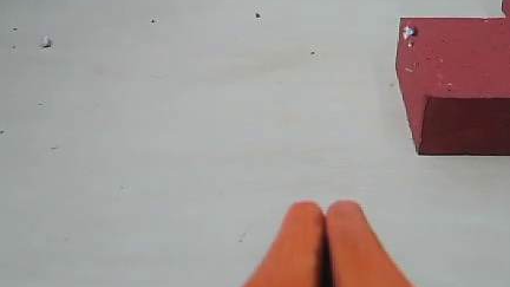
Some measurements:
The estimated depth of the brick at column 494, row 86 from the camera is 39 centimeters.
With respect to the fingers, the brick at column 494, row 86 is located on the right.
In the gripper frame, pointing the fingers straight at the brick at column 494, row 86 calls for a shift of 12 centimeters to the right and 6 centimeters down.
